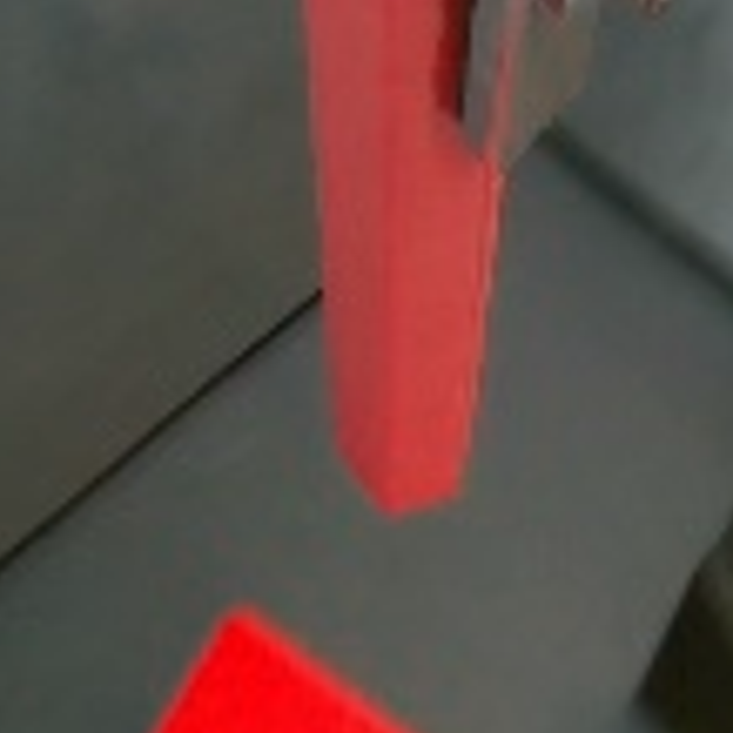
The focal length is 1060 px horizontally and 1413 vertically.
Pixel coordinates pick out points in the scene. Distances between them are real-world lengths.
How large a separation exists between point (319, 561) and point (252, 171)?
0.15 m

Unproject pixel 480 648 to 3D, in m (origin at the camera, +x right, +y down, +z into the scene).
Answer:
(0.048, 0.088, 0.456)

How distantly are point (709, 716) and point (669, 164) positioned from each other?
278 millimetres

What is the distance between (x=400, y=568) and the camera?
0.47 m

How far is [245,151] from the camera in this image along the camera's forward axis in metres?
0.51

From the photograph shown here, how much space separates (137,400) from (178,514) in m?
0.04

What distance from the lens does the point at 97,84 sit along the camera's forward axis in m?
0.46

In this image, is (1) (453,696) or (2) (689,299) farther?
(2) (689,299)

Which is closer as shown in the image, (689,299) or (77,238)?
(77,238)

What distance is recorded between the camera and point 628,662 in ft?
1.53

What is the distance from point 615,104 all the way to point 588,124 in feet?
0.06

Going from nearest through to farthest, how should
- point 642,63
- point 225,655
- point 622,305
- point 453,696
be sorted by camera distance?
point 225,655 → point 453,696 → point 622,305 → point 642,63

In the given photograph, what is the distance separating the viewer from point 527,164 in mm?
643

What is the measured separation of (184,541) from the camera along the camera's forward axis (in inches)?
17.97

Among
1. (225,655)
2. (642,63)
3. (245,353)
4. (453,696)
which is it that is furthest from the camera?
(642,63)

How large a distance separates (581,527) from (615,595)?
29mm

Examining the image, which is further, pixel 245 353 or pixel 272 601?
pixel 245 353

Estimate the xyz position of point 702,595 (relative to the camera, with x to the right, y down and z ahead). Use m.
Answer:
(0.126, 0.063, 0.406)

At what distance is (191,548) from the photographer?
45.5 centimetres

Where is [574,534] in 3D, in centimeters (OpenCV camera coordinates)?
(9.6, 5.7, 49.7)

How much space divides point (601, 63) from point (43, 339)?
371mm

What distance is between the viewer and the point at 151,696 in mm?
417

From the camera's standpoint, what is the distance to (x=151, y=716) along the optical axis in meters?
0.41
